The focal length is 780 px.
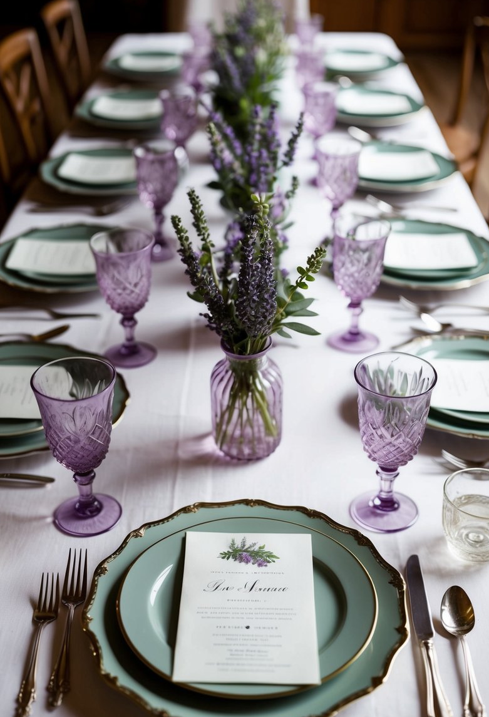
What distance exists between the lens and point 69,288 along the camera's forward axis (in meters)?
1.46

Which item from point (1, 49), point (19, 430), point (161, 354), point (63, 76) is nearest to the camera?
point (19, 430)

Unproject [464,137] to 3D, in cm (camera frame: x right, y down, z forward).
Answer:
(82, -82, 289)

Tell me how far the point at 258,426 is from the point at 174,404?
0.17 m

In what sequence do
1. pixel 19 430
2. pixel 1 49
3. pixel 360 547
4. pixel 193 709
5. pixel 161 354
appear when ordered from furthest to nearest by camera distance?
pixel 1 49
pixel 161 354
pixel 19 430
pixel 360 547
pixel 193 709

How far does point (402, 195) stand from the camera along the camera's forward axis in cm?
185

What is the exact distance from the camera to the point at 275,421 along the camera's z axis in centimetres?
109

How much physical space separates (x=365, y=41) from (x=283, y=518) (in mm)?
2523

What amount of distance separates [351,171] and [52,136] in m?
1.59

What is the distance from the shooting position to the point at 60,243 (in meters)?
1.63

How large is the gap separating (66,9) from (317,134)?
1517mm

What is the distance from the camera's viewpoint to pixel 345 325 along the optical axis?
4.59 feet

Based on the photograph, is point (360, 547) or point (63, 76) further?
point (63, 76)

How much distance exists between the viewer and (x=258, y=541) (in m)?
0.92

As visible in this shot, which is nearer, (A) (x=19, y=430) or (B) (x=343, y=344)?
(A) (x=19, y=430)

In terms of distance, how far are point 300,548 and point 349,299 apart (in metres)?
0.58

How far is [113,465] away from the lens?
1089 mm

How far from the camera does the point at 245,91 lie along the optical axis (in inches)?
79.7

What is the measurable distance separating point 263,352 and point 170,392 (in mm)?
258

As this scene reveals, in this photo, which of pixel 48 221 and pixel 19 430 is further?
pixel 48 221

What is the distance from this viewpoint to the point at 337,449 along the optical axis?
111 centimetres

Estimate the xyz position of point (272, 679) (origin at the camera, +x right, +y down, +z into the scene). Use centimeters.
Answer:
(3, 31, 75)

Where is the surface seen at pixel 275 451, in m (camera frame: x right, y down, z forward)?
(0.04, 0.13, 1.11)
